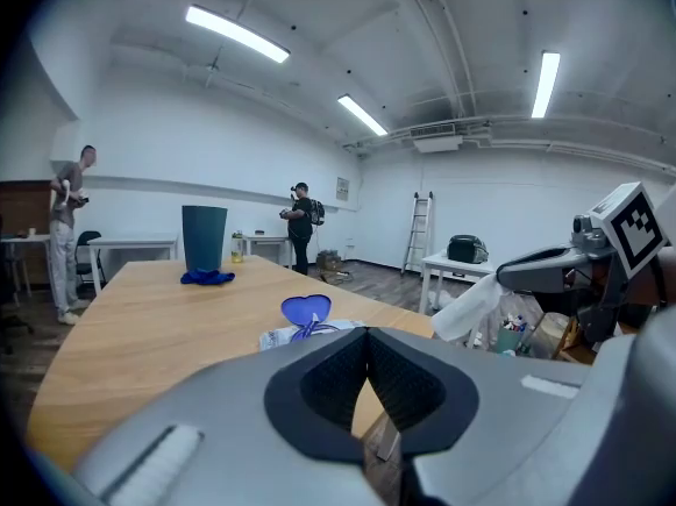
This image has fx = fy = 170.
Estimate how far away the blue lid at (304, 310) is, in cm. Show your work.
Actual size ≈ 10.4 cm
Edge pixels: (282, 313), (331, 308)
Size in pixels = √((331 − 282)² + (313 − 308)²) = 49 px
Depth = focal length × actual size / size in pixels = 170 × 10.4 / 49 = 36.1 cm
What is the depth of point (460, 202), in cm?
336.9
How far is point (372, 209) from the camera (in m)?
4.60
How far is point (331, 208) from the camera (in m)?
4.18
